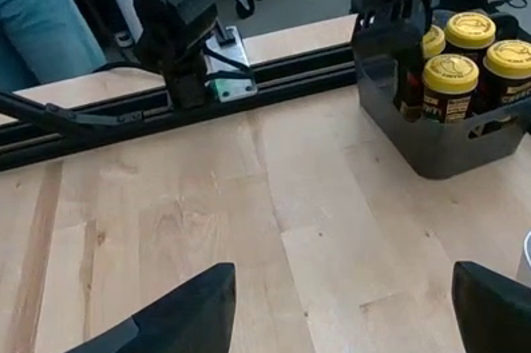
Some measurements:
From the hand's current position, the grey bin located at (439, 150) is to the right.
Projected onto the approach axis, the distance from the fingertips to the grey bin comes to 32cm.
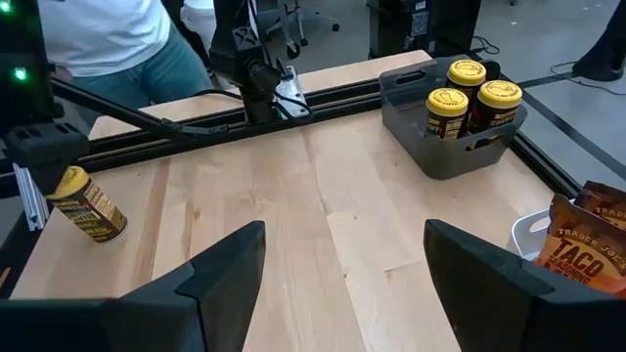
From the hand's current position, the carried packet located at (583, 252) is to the right.
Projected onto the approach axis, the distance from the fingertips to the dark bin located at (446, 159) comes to 31cm.
